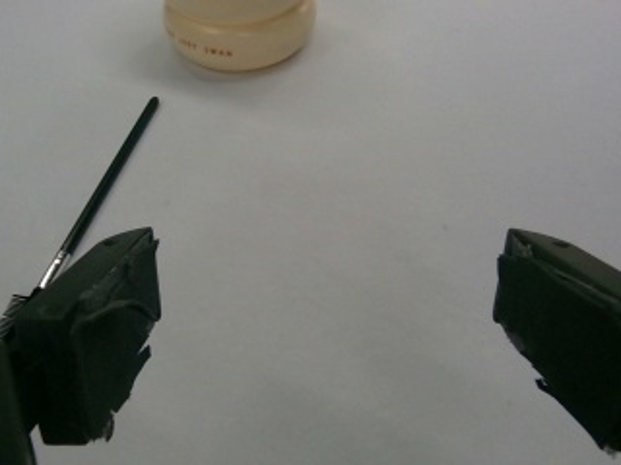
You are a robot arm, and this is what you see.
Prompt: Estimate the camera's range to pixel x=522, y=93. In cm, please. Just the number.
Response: 26.8

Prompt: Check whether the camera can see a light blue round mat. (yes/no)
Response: no

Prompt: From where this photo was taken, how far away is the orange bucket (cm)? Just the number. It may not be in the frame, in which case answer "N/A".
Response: N/A

